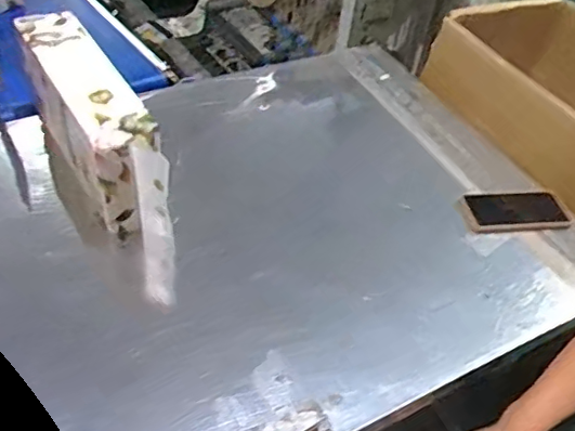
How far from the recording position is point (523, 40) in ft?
4.223

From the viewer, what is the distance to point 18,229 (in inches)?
34.11

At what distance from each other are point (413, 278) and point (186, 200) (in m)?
0.355

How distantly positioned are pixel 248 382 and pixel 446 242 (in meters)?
0.378

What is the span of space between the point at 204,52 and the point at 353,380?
1919 mm

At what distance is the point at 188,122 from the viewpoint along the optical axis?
1027mm

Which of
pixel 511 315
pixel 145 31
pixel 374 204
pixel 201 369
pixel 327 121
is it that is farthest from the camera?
pixel 145 31

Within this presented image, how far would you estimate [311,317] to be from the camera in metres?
0.782

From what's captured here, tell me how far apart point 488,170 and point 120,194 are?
591 mm

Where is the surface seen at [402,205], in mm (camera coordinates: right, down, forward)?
(179, -16, 944)

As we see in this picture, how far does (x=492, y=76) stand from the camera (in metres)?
1.035

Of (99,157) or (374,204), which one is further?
(374,204)

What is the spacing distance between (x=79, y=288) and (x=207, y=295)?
17.2 cm

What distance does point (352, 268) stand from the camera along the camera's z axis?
848 mm

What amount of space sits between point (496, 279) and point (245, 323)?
364 millimetres

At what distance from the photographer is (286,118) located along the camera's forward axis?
1.055 m

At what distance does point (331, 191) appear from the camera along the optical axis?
0.950 metres

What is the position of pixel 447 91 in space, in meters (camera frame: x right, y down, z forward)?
(0.293, -0.226, 1.106)

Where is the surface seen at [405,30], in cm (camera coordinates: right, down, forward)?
(36.6, -57.3, 188.0)

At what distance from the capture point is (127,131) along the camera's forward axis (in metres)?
0.776

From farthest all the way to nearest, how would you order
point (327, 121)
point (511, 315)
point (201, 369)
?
point (327, 121)
point (511, 315)
point (201, 369)

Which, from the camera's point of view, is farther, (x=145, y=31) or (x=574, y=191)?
(x=145, y=31)

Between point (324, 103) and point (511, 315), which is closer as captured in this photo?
point (511, 315)
